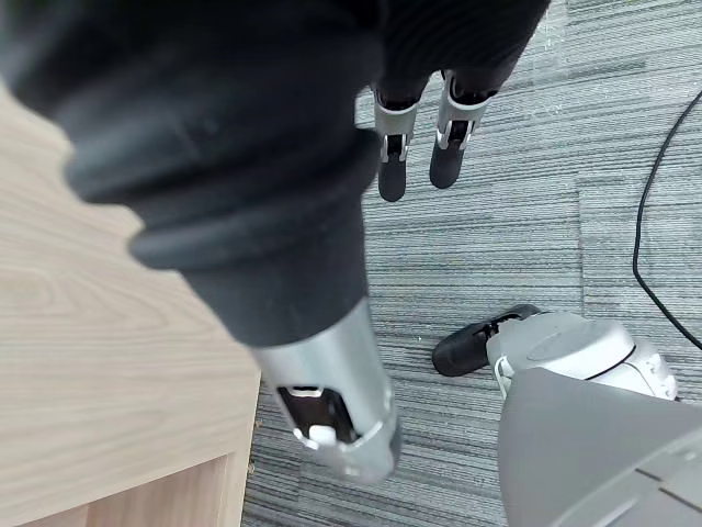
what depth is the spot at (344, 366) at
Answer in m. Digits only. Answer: 0.061
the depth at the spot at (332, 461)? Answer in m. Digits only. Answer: 0.079
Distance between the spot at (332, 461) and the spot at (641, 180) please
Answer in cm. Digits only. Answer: 69.1
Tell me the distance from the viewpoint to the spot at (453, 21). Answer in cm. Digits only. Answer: 6.2
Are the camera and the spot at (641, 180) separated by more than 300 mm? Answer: yes
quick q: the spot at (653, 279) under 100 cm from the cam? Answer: yes
